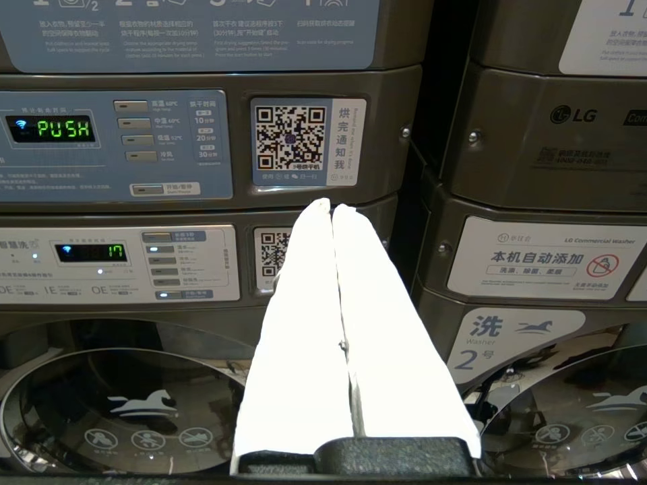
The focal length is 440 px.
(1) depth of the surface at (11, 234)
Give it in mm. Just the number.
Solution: 417
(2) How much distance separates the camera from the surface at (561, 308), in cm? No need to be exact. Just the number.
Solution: 55
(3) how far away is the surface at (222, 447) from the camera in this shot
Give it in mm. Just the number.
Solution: 724
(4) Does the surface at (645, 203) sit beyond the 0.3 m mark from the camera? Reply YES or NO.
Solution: YES
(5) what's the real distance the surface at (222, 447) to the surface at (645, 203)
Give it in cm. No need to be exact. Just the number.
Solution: 67
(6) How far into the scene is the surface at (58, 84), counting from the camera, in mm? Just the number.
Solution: 337
